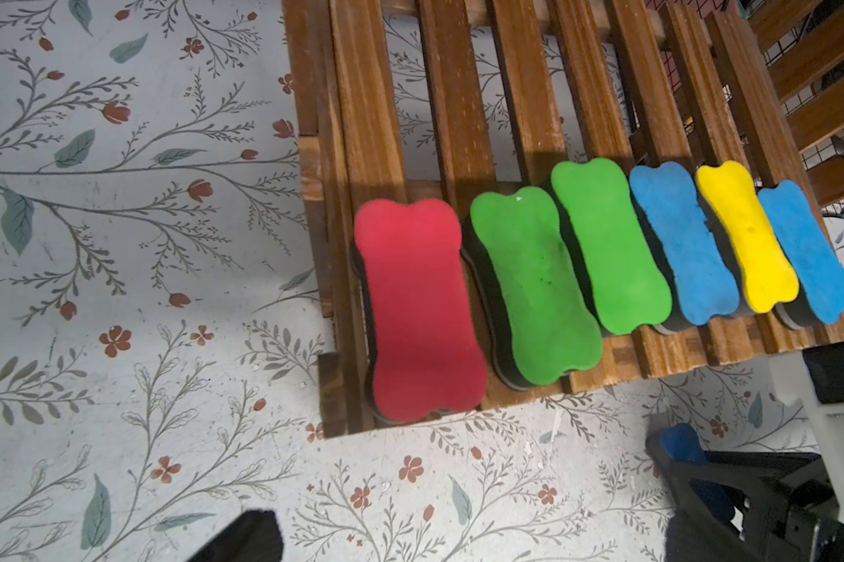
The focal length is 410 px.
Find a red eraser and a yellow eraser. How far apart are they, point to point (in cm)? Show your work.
Red eraser: pixel (428, 371), depth: about 12.8 cm
Yellow eraser: pixel (726, 183), depth: about 19.5 cm
Gap in the image plane: about 15.3 cm
Depth gap = 19.5 - 12.8 = 6.7 cm
Distance = sqrt(gap in the image plane^2 + depth gap^2) = sqrt(15.3^2 + 6.7^2) = 16.7 cm
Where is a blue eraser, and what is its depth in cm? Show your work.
Location: (660, 185)
Edge pixels: (656, 167), (715, 315)
Size in the image = sqrt((715 - 656)^2 + (315 - 167)^2) = 159 px
True size: about 6.6 cm
Depth = focal length * true size / size in the image = 410 * 6.6 / 159 = 17.0 cm
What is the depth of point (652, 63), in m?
0.235
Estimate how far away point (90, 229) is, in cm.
26.1
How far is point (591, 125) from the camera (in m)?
0.208
